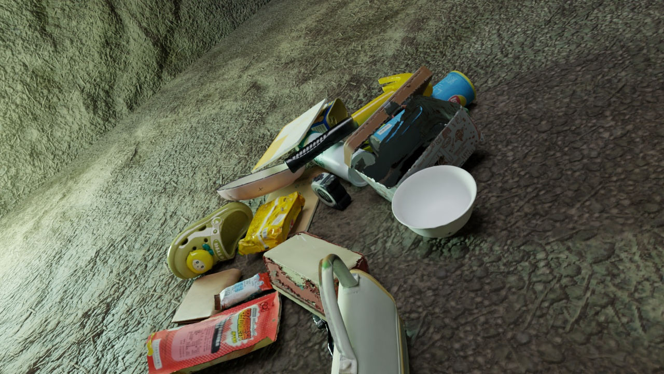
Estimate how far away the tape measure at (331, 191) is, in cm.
86.4
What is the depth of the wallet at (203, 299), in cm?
84.2
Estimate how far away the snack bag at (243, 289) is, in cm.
78.6
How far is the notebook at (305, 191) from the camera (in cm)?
96.2
